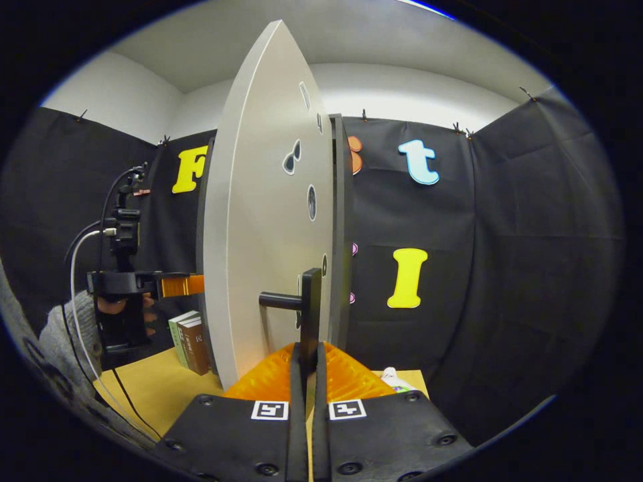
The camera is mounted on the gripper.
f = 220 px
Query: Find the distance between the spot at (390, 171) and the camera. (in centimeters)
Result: ~88.5 centimeters
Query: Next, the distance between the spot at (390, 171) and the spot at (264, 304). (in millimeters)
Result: ~928 millimeters
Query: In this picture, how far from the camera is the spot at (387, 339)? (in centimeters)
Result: ~90.5 centimeters
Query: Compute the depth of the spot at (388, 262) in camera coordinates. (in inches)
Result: ~35.3 inches
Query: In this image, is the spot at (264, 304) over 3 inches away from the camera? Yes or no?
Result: yes
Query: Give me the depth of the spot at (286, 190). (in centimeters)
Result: ~16.4 centimeters
